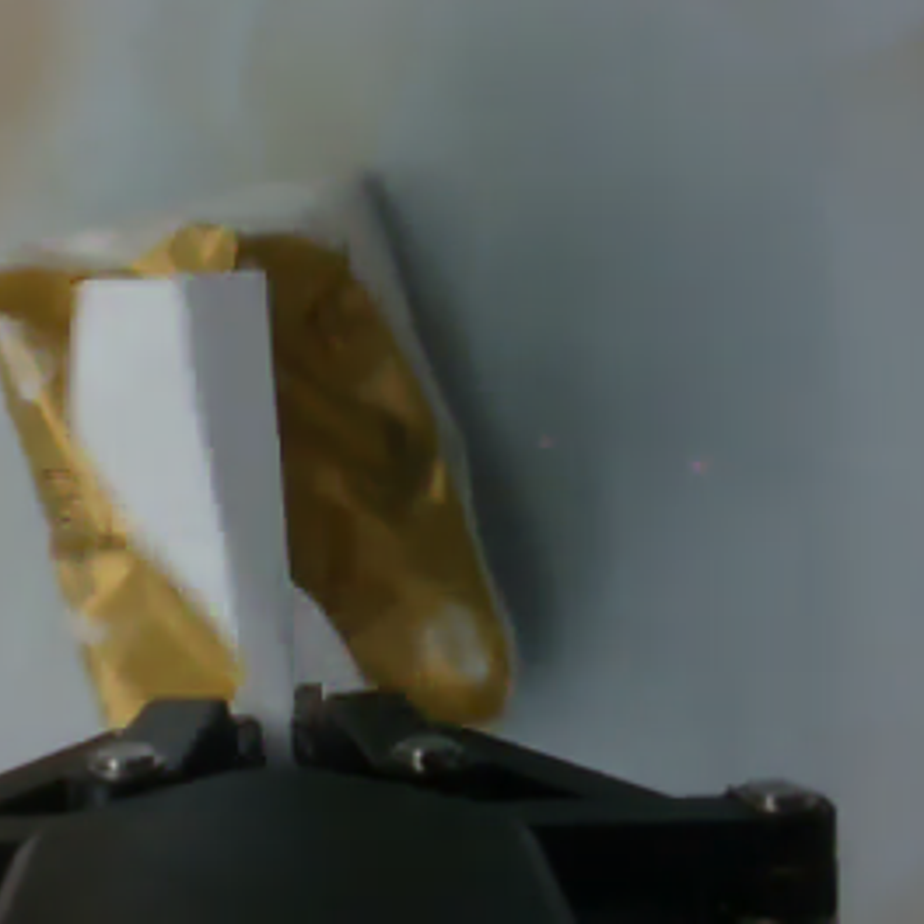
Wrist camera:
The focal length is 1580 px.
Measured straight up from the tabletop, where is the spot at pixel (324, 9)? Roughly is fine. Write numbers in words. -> zero centimetres
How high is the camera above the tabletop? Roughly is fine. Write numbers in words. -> forty-three centimetres
